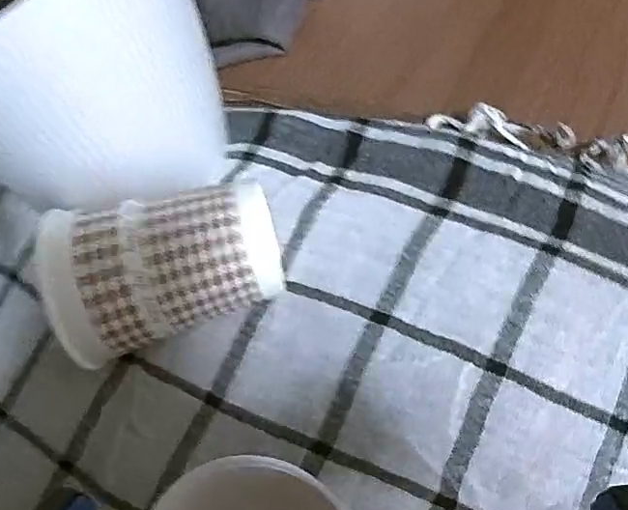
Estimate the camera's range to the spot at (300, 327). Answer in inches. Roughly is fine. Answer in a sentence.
The spot at (300, 327) sits about 10 inches away.

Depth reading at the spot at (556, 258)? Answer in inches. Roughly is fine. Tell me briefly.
Depth: 9 inches.

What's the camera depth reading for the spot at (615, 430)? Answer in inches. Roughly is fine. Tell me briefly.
Looks like 8 inches.

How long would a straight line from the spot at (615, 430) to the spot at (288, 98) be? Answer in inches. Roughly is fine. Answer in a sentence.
They're about 10 inches apart.

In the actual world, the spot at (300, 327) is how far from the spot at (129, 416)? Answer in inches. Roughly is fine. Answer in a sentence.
It comes to 3 inches.

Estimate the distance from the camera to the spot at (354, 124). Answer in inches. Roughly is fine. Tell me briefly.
Roughly 12 inches from the viewpoint.

